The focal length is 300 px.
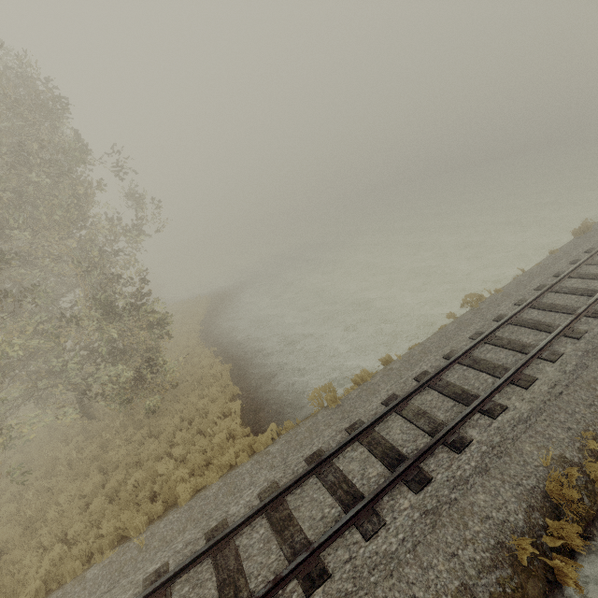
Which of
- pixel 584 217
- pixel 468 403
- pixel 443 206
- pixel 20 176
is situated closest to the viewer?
pixel 468 403

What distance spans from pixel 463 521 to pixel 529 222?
83.2 feet

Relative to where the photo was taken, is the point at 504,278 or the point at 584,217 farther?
the point at 584,217

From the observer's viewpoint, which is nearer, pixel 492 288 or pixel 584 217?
pixel 492 288

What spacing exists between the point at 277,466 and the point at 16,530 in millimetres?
8731

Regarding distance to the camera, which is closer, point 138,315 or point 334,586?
point 334,586

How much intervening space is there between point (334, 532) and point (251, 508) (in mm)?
2247

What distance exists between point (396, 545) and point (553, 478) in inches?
130

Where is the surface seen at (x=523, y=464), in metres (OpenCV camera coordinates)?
(4.78, 3.53, 6.36)

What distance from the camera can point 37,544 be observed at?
8.69 metres

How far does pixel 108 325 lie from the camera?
1158 centimetres

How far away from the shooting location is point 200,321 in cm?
2423

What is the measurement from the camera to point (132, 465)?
34.2 feet

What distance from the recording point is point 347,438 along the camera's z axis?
792 cm

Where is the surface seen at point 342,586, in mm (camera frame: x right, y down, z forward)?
(772, 5105, 5312)

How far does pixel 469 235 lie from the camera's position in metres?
25.1

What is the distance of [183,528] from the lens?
7430 millimetres

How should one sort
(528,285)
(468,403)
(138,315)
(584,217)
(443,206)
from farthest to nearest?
(443,206), (584,217), (528,285), (138,315), (468,403)

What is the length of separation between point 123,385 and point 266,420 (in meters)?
6.27

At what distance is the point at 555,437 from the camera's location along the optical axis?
6.67 metres
